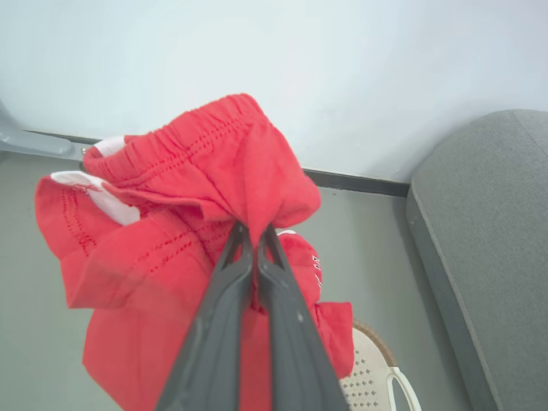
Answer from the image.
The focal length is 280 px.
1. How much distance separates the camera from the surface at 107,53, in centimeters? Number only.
41.7
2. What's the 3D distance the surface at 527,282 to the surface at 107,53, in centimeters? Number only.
70.7
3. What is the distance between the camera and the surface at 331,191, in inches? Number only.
27.7
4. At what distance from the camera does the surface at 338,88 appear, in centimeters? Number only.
50.1
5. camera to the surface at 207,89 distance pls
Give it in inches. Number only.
19.0
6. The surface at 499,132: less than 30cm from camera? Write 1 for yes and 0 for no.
0
